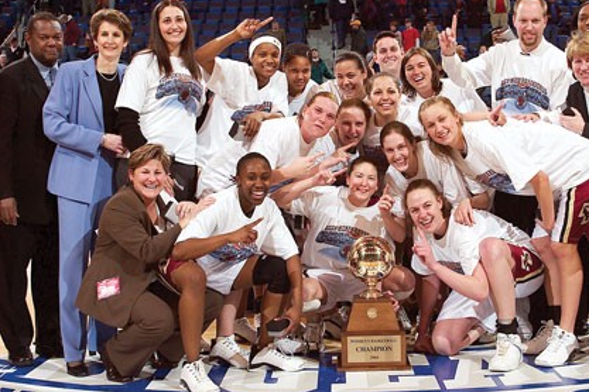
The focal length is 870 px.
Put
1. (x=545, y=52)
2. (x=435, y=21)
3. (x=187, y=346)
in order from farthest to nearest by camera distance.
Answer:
(x=435, y=21) → (x=545, y=52) → (x=187, y=346)

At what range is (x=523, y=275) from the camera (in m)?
4.67

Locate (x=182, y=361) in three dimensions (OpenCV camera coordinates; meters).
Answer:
(-0.58, 0.87, 4.58)

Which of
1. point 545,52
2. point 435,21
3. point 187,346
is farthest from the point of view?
point 435,21

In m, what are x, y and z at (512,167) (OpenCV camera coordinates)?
(1.10, -0.15, 4.35)

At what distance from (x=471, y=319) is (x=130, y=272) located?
1842mm

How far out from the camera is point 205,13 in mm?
16733

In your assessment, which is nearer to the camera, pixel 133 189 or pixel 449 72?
pixel 133 189

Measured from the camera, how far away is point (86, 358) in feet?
15.6

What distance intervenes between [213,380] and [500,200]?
6.50ft

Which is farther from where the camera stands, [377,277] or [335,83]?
[335,83]

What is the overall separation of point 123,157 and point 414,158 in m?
1.56

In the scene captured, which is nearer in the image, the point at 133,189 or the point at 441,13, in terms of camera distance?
the point at 133,189

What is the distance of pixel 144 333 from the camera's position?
166 inches

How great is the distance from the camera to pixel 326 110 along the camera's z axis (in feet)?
15.4

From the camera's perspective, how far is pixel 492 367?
14.1 feet

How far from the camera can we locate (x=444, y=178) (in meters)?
4.77

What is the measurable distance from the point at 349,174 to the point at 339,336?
1017 mm

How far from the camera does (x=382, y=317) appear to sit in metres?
4.42

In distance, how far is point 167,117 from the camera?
15.1ft

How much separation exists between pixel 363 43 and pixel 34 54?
31.4 feet

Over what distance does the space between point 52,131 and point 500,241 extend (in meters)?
2.37

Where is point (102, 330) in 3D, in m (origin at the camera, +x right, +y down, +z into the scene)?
(-1.04, 0.73, 4.75)
